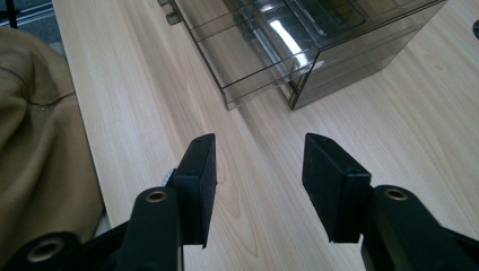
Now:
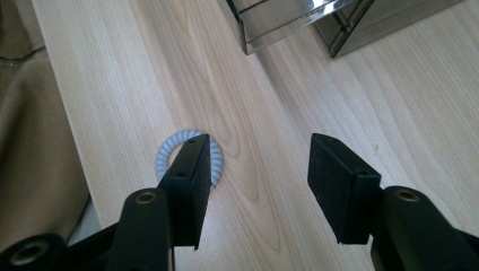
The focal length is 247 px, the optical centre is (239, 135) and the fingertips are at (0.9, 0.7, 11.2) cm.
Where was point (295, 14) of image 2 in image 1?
[267, 81]
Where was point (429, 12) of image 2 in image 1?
[358, 78]
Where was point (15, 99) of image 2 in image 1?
[50, 133]
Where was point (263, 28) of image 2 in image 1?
[244, 91]
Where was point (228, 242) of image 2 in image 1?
[217, 249]
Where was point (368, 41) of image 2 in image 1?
[317, 97]
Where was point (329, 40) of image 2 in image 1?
[288, 97]
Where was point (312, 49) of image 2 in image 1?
[277, 103]
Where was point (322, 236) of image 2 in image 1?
[289, 243]
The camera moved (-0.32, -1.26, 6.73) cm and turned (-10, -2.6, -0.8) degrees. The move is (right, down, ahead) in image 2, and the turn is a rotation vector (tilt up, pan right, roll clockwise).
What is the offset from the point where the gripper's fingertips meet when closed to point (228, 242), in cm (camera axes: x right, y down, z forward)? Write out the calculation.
In image 1: (217, 249)
Lens distortion: small
Without the rotation = (217, 249) rotated by (10, 2.6, 0.8) degrees = (228, 200)
Parallax in y = 200 − 242 = -42 px
Pixels from centre = 200 − 135 = 65 px
Depth = (focal length × move down − pixels from centre × move ahead) ÷ parallax = (247 × (-1.26) − 65 × 6.73) ÷ (-42) = (-311.22 − 437.45) ÷ (-42) = -748.67 ÷ (-42) = 17.8 cm
Right of the camera = (x − centre x) × depth ÷ focal length = (228 − 239) × 17.8 ÷ 247 = -0.8 cm
Down from the camera = (y − centre y) × depth ÷ focal length = (242 − 135) × 17.8 ÷ 247 = 7.7 cm
From the fingertips = (right, down, depth) − fingertips = (-0.8, 7.7, 17.8) − (0.9, 0.7, 11.2) = (-1.7, 7.0, 6.6) cm
Between the fingers? no
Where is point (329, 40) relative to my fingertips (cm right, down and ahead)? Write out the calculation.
In image 1: (288, 97)
Lens distortion: small
Without the rotation = (288, 97) rotated by (10, 2.6, 0.8) degrees = (303, 51)
Parallax in x = 303 − 329 = -26 px
Pixels from centre = 303 − 239 = 64 px
Depth = (focal length × move right − pixels from centre × move ahead) ÷ parallax = (247 × (-0.32) − 64 × 6.73) ÷ (-26) = (-79.04 − 430.72) ÷ (-26) = -509.76 ÷ (-26) = 19.6 cm
Right of the camera = (x − centre x) × depth ÷ focal length = (329 − 239) × 19.6 ÷ 247 = 7.1 cm
Down from the camera = (y − centre y) × depth ÷ focal length = (40 − 135) × 19.6 ÷ 247 = -7.5 cm
From the fingertips = (right, down, depth) − fingertips = (7.1, -7.5, 19.6) − (0.9, 0.7, 11.2) = (6.2, -8.2, 8.4) cm
Between the fingers? no
